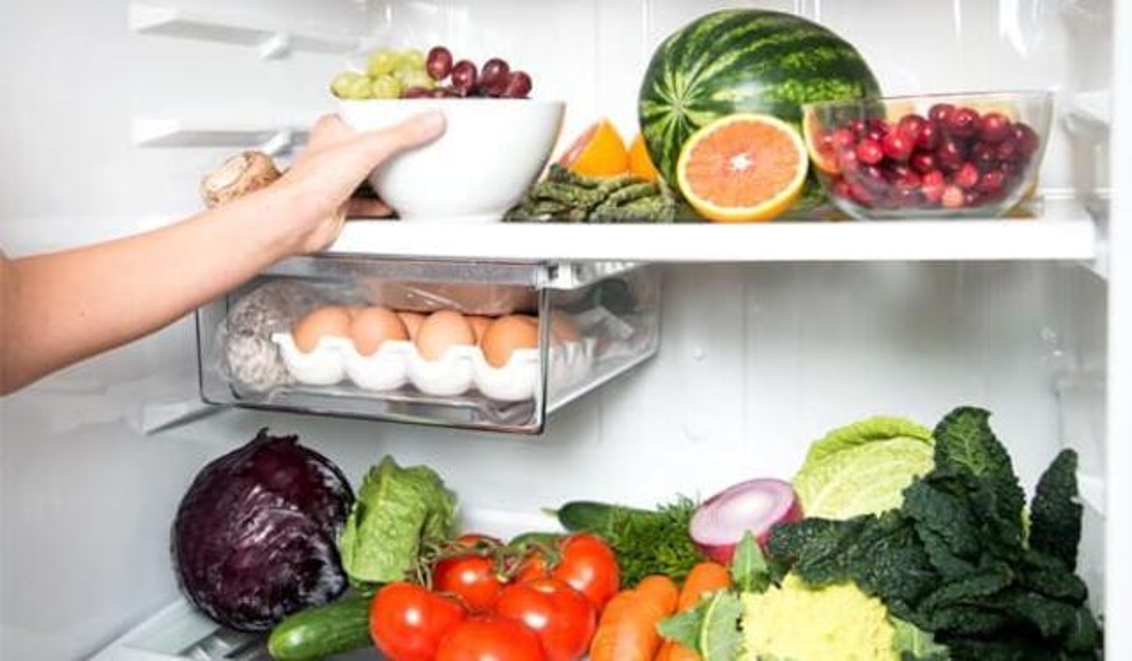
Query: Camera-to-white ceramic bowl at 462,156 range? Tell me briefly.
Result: 146 cm from the camera.
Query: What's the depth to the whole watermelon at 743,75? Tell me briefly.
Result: Maybe 144 cm.
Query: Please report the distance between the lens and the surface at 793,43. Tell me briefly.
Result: It's 145 cm away.
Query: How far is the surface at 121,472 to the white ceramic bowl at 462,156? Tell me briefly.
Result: 38 cm or so.
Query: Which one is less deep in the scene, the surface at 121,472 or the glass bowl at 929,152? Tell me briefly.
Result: The nearer one is the glass bowl at 929,152.
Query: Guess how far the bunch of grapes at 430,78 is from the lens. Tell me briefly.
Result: Looks like 153 cm.
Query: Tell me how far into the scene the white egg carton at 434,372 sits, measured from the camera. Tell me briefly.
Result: Roughly 151 cm from the viewpoint.
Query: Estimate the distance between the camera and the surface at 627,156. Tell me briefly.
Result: 164 cm or so.
